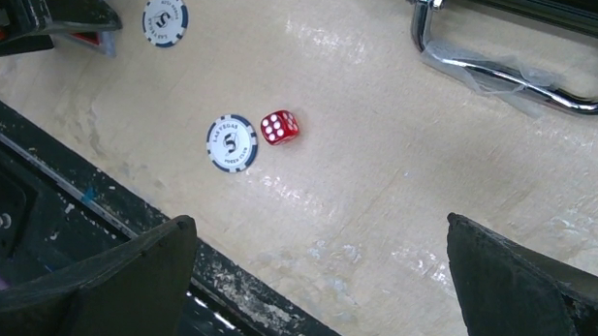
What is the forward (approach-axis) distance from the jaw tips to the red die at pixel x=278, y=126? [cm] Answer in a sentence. Along the tool axis, the red die at pixel x=278, y=126 sits beyond the tool tip by 10.8 cm.
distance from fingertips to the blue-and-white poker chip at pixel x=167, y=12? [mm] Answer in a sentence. From the fingertips, the distance to the blue-and-white poker chip at pixel x=167, y=12 comes to 232 mm.
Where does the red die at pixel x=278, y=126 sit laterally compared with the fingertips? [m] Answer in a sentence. Measured left/right from the fingertips, the red die at pixel x=278, y=126 sits 0.026 m to the left.
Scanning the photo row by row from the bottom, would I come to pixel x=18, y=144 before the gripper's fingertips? No.
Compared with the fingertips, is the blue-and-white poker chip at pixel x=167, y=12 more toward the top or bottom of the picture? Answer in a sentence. The blue-and-white poker chip at pixel x=167, y=12 is nearer the top of the picture than the fingertips.
